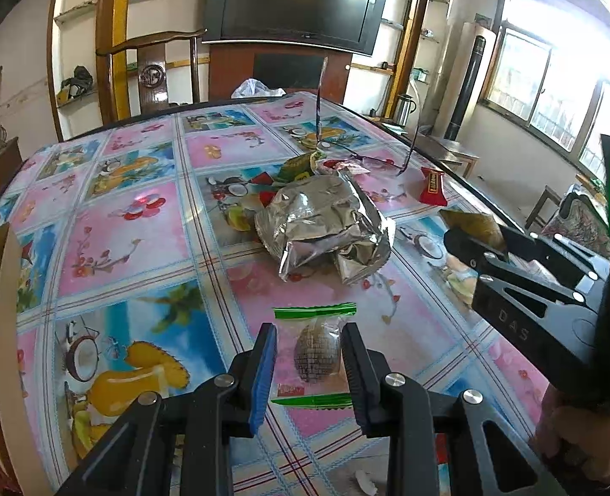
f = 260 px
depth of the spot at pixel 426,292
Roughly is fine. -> 19 centimeters
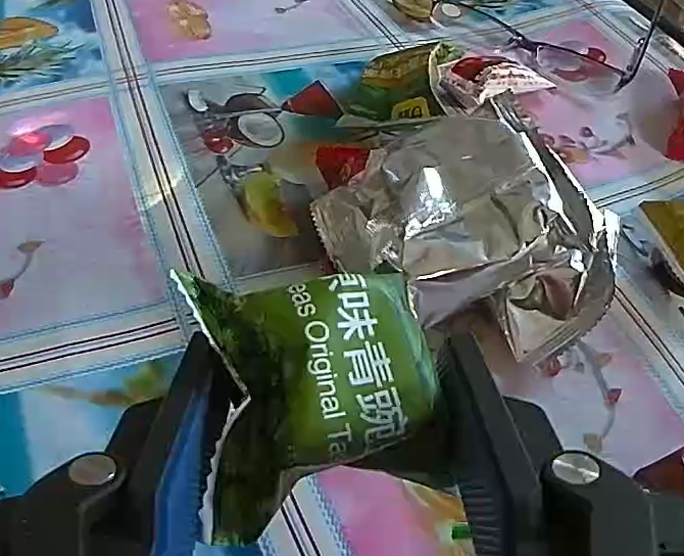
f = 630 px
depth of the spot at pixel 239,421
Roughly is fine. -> 10 centimeters
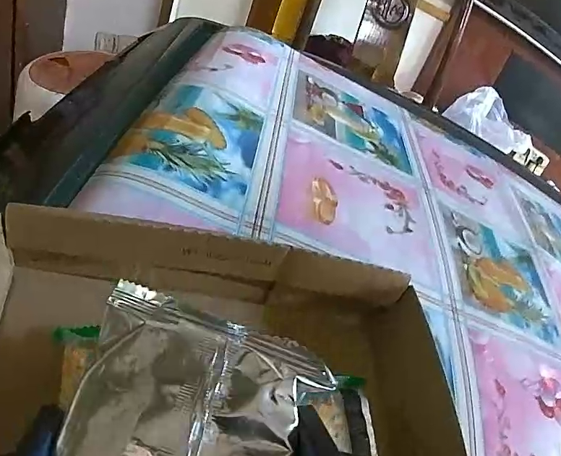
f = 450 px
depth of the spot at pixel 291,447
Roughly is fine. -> 10 centimeters
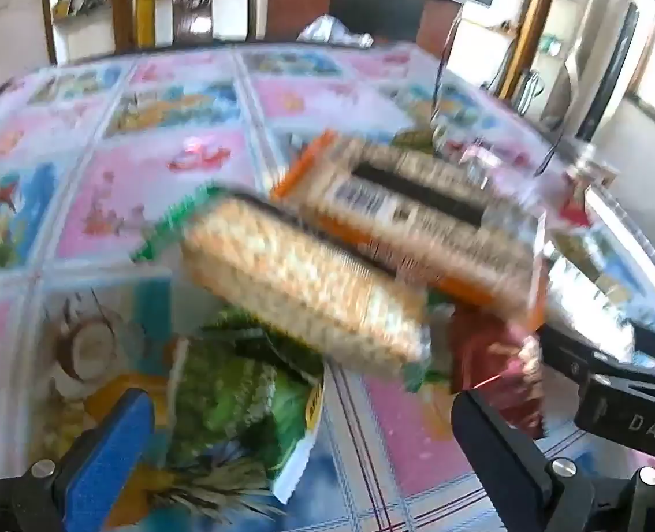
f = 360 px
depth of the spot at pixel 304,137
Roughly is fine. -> 28 centimeters
